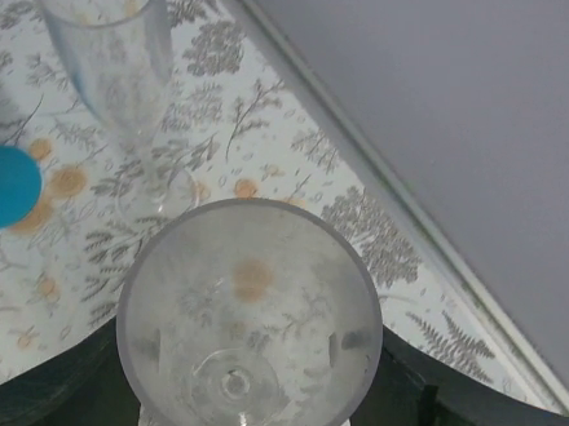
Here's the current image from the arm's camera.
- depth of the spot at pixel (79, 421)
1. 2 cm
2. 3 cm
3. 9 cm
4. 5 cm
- 3
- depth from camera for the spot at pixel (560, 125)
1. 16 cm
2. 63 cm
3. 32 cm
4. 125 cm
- 3
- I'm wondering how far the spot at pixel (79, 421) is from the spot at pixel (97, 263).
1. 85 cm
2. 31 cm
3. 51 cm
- 2
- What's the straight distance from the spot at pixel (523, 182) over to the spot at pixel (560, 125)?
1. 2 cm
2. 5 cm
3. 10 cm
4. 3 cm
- 2
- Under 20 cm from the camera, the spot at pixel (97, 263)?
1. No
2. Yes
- 1
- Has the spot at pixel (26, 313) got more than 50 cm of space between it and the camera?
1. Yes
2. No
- 2
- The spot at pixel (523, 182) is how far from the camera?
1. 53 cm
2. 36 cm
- 2
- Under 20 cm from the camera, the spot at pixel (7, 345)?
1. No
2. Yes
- 1
